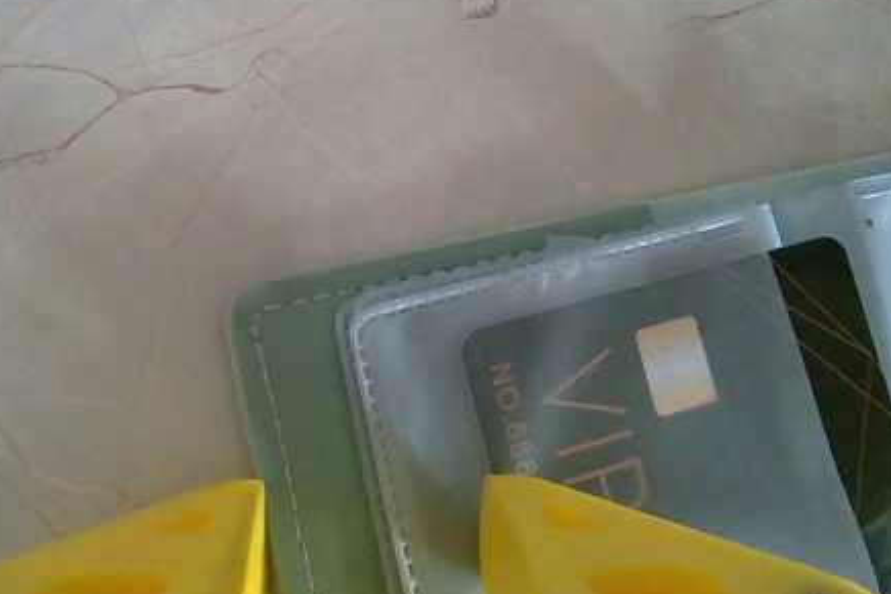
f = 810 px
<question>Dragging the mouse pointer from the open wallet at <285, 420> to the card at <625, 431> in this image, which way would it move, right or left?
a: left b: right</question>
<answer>b</answer>
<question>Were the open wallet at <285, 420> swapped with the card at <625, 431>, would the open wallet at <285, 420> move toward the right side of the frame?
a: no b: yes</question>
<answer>b</answer>
